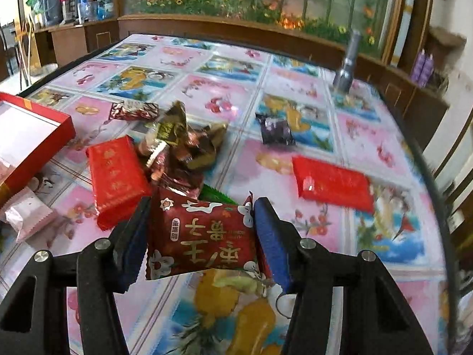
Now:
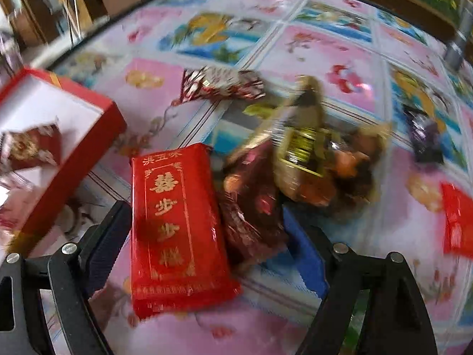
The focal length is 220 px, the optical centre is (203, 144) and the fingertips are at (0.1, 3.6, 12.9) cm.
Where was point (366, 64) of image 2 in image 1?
[241, 95]
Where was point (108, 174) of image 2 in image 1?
[63, 159]
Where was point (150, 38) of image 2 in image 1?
[93, 83]
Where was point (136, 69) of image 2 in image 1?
[82, 103]
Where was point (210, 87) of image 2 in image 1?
[126, 111]
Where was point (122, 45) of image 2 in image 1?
[73, 87]
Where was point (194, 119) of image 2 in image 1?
[116, 130]
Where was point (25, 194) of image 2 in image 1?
[3, 168]
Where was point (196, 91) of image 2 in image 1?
[117, 113]
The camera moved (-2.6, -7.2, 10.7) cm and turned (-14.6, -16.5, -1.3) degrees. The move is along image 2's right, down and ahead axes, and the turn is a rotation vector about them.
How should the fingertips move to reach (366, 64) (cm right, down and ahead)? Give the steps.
In image 1: (241, 95)
Lens distortion: too large to triangulate
Depth ≈ 19.3 cm
Right of the camera ≈ 19.0 cm
Down from the camera ≈ -9.4 cm
Offset = (right, down, depth) - fingertips = (19.0, -9.4, 19.3) - (0.1, 3.6, 12.9) = (18.9, -13.0, 6.4) cm
If I closed now, would that point be between the fingertips? no
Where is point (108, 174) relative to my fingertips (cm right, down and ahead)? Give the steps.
In image 1: (63, 159)
Lens distortion: significant, but it mostly cancels in the depth
With the camera's turn undone = (63, 159) rotated by (14.6, 16.5, 1.3) degrees = (139, 102)
Disparity in y = 102 - 174 = -72 px
Pixels from centre = 102 - 144 = -42 px
Depth = (focal length × move down - pixels from centre × move ahead) / disparity = (220 × (-7.2) - (-42) × 10.7) / (-72) = (-1584 - (-449.4)) / (-72) = -1134.6 / (-72) = 15.8 cm
Right of the camera ≈ -7.3 cm
Down from the camera ≈ 2.3 cm
Offset = (right, down, depth) - fingertips = (-7.3, 2.3, 15.8) - (0.1, 3.6, 12.9) = (-7.4, -1.3, 2.9) cm
If I closed now, would that point be between the fingertips? no
